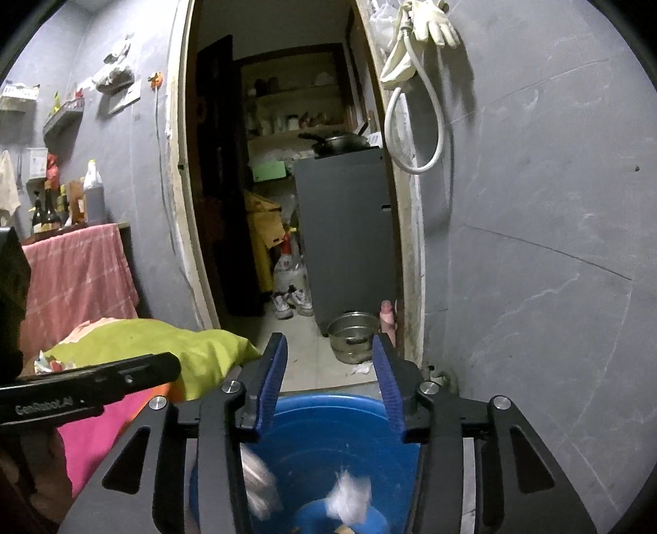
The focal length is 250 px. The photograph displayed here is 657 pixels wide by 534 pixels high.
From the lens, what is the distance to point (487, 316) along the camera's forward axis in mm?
538

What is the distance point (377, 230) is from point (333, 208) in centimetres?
21.3

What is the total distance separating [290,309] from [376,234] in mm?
751

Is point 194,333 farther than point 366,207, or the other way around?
point 366,207

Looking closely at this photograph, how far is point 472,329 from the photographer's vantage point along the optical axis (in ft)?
2.024

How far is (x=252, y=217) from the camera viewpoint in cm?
154.7

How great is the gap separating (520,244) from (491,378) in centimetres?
35.2

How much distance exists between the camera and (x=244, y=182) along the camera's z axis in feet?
4.932

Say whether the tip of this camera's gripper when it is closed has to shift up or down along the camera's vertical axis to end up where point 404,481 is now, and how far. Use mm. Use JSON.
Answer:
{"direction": "down", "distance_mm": 241}

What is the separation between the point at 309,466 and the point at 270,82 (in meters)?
2.314

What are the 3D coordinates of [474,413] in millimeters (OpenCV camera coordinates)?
(48, 45, 62)

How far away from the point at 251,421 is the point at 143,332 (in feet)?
1.322

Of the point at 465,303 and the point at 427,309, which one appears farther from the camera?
the point at 427,309

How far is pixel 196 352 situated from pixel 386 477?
0.319 meters

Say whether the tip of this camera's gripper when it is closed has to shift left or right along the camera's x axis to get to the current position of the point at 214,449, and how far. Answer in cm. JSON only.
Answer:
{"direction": "left", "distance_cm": 3.1}

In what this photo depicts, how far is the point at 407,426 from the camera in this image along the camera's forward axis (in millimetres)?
63

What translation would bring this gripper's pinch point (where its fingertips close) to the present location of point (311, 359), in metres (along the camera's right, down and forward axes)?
(-0.062, 0.339, 0.937)

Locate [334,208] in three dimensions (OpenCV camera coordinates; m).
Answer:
(0.034, -0.274, 1.043)

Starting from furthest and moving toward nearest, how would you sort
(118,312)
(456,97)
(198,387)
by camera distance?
(118,312) → (456,97) → (198,387)

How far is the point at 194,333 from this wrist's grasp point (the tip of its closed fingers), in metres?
0.295

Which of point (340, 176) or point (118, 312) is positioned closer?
point (118, 312)

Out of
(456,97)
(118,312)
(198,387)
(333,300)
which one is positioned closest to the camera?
(198,387)

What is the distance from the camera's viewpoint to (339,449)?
0.321 metres

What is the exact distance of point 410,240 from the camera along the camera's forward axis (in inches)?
29.19

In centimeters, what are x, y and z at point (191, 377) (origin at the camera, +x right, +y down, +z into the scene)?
(-14.0, 10.8, 22.0)

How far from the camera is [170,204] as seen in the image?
0.672 metres

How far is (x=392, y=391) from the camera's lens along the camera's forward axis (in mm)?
82
